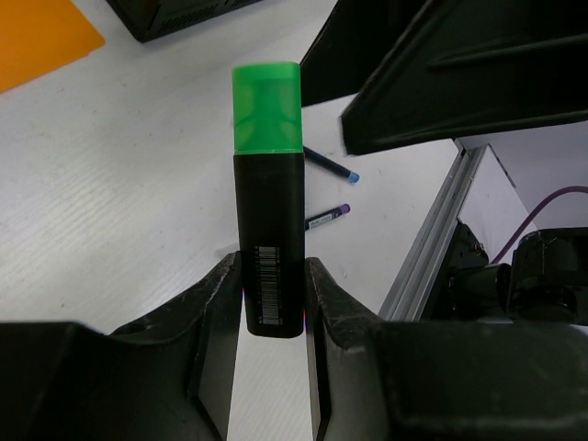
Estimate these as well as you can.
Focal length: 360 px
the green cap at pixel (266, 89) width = 0.025 m
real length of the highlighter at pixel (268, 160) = 0.103 m
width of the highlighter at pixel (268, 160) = 0.025 m
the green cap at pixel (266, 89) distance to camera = 0.127 m
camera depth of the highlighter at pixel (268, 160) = 0.131 m
